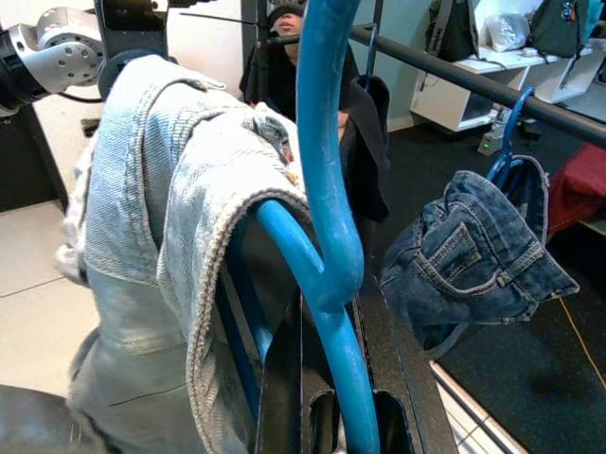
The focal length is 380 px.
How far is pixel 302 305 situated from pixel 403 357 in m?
0.02

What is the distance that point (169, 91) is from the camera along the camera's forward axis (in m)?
0.17

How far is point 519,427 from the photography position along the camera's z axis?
3.010ft

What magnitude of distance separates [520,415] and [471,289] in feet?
2.51

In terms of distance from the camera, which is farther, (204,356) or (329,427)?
(204,356)

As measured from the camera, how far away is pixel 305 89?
6.1 cm

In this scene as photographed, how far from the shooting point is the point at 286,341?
73 mm

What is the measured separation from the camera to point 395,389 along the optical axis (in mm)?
66

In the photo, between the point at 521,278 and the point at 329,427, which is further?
the point at 521,278

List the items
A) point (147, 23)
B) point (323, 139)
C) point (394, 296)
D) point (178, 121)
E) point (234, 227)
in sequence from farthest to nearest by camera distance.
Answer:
point (394, 296), point (147, 23), point (178, 121), point (234, 227), point (323, 139)

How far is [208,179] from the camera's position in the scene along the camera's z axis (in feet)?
0.35

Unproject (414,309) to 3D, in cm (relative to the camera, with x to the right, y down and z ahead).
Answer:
(12.7, 10.4, 43.8)

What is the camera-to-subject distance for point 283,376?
0.07 meters

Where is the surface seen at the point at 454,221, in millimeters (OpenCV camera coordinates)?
(155, 2, 393)

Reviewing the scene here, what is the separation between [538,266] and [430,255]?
0.10m

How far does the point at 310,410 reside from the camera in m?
0.06

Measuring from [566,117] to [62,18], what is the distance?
1.525 feet

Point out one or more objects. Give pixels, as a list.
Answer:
- blue hanger (327, 236)
